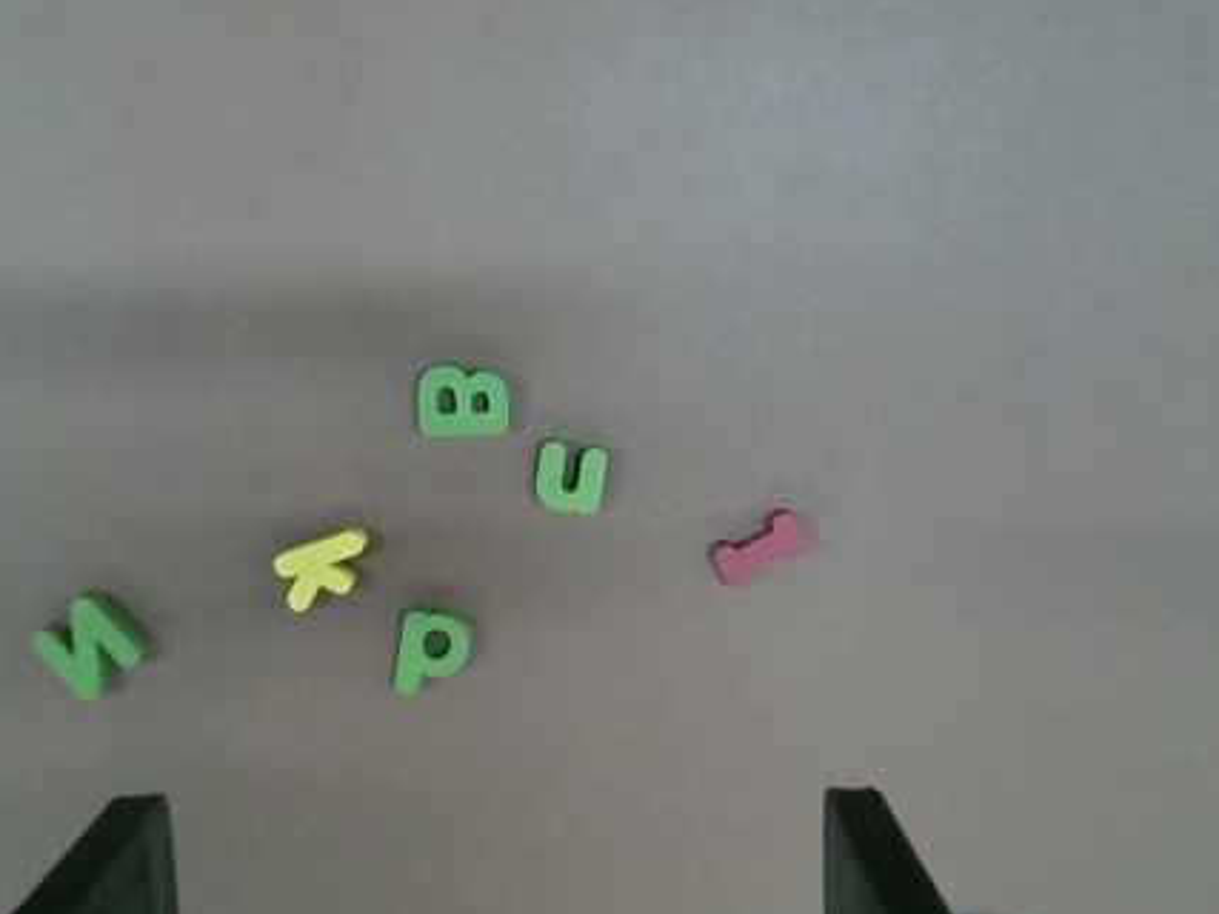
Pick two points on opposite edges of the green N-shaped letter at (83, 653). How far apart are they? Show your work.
Physical size ≈ 3.4 cm
Opposite edges: (60, 675), (125, 615)
Size in the image = √((125 - 60)² + (675 - 615)²) = 88 px
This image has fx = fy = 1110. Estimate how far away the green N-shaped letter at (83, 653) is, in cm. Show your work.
Distance from the camera = focal length × physical size / size in the image = 1110 × 3.4 / 88 = 42.9 cm
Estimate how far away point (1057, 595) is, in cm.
40.1
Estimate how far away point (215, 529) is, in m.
0.400
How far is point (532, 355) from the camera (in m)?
0.389
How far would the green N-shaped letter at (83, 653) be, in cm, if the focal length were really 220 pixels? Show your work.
Distance from the camera = focal length × physical size / size in the image = 220 × 3.4 / 88 = 8.5 cm
